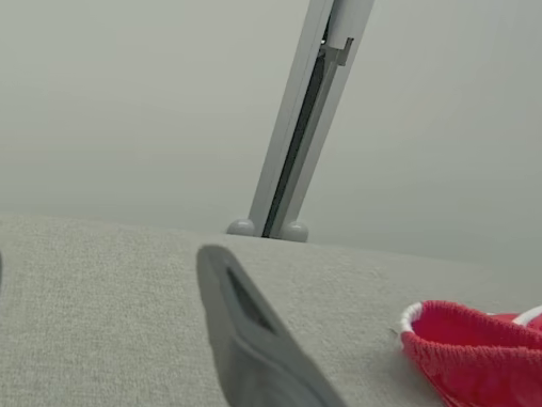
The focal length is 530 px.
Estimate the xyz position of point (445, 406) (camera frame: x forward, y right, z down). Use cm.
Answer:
(30.2, 8.8, 10.6)

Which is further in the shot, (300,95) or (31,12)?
(300,95)

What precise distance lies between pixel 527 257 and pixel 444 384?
72.7cm

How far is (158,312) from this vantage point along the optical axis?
0.308m

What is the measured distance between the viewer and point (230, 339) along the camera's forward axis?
8.4 centimetres

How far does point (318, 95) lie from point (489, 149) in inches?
10.45

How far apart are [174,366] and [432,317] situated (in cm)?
14.3

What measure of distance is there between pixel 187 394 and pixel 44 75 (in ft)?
1.648

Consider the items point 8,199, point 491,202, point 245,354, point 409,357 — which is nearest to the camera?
point 245,354

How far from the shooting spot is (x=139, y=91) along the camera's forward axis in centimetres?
65.8

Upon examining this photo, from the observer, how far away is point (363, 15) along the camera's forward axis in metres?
0.713

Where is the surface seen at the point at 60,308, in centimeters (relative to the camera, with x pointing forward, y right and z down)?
(28.4, -12.0, 6.1)

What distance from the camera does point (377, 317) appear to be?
0.371 metres

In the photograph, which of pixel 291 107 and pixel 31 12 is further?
pixel 291 107

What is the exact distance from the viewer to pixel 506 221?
3.025ft

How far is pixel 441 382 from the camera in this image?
303mm

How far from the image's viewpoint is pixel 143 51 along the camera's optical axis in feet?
2.097

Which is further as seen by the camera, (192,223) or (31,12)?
(192,223)

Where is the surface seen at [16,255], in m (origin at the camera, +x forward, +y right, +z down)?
(0.326, -0.170, 0.035)

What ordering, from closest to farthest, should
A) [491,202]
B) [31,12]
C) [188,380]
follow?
[188,380]
[31,12]
[491,202]

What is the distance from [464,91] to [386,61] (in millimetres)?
123

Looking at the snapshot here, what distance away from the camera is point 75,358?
0.821ft

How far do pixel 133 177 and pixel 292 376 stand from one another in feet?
2.165
